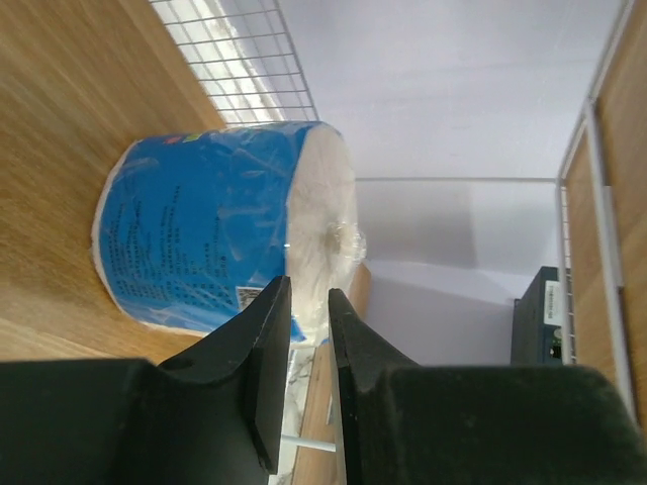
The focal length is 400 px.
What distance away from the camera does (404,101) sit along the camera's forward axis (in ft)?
1.192

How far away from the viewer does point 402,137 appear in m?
0.409

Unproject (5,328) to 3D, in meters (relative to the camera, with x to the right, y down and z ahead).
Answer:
(-0.125, 0.032, 0.153)

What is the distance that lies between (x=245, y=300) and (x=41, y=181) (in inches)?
3.80

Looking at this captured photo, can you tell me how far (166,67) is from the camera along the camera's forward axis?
0.221m

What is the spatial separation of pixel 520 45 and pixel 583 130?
9.3cm

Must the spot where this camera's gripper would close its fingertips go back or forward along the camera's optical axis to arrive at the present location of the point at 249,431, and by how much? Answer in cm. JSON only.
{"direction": "back", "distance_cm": 8.7}

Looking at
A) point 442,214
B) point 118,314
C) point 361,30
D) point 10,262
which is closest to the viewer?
point 10,262

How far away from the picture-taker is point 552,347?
0.430m

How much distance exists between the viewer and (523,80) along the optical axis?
0.316 meters

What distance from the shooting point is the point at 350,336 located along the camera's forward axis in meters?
0.093

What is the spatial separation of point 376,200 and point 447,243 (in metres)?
0.181

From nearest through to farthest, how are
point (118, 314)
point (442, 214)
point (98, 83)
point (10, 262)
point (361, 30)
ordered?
1. point (10, 262)
2. point (98, 83)
3. point (118, 314)
4. point (361, 30)
5. point (442, 214)

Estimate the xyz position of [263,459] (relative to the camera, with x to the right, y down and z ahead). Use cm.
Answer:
(-1.2, 4.0, 7.5)

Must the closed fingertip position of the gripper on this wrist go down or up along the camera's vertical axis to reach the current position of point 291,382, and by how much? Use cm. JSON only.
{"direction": "down", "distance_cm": 14.6}

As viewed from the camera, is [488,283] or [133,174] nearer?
[133,174]

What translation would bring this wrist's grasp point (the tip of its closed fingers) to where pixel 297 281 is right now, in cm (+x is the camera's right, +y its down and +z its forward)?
(-0.5, -0.5, 1.2)

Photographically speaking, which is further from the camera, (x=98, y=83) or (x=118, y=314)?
(x=118, y=314)

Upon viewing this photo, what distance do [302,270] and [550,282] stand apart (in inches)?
15.54

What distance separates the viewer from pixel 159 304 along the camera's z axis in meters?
0.181

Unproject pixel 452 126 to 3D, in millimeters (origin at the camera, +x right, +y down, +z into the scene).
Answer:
(122, -116, 380)

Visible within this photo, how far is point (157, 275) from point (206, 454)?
5.45 inches

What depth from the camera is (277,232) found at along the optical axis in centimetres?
15.3

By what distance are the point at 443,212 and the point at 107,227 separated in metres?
0.456

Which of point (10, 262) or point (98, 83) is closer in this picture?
point (10, 262)

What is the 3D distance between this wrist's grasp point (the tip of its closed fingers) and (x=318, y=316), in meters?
0.032

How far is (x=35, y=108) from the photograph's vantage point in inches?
6.12
